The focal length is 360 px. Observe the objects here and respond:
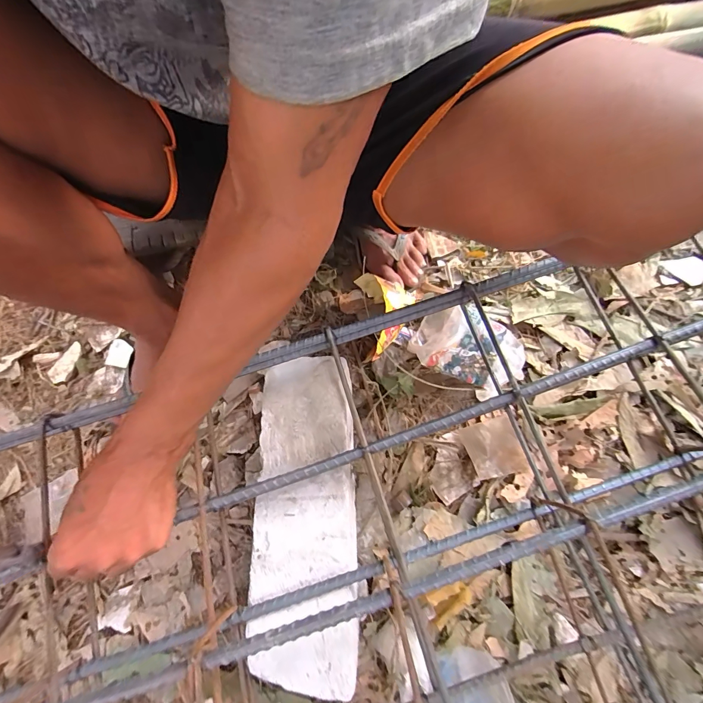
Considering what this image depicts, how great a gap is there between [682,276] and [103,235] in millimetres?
747

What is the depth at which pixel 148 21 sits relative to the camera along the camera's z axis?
0.183 m

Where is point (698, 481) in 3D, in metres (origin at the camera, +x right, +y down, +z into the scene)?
(0.257, 0.096, 0.264)

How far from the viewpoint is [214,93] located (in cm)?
26.6

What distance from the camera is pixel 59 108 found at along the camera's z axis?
0.227 meters

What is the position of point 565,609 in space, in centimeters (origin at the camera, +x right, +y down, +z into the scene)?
(22.8, 27.5, 38.0)

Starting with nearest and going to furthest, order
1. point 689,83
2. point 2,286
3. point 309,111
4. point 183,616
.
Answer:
point 309,111
point 689,83
point 2,286
point 183,616

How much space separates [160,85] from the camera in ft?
0.776

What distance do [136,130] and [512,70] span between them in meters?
0.287

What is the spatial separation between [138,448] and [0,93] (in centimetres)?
25.4

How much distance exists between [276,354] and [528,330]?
1.240 feet

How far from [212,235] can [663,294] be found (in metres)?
0.603

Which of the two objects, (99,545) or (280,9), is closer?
(280,9)

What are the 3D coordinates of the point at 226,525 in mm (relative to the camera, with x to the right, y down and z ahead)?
(-160, 223, 457)

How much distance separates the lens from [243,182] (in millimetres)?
218

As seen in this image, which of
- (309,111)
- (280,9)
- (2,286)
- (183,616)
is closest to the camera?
(280,9)

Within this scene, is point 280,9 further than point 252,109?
No

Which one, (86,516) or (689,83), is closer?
(689,83)

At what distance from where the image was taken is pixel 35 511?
482mm

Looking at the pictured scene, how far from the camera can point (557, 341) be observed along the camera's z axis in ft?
1.672

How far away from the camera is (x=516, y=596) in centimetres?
39.0

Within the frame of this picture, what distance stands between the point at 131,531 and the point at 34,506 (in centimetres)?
31.0

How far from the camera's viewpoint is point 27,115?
0.214 metres
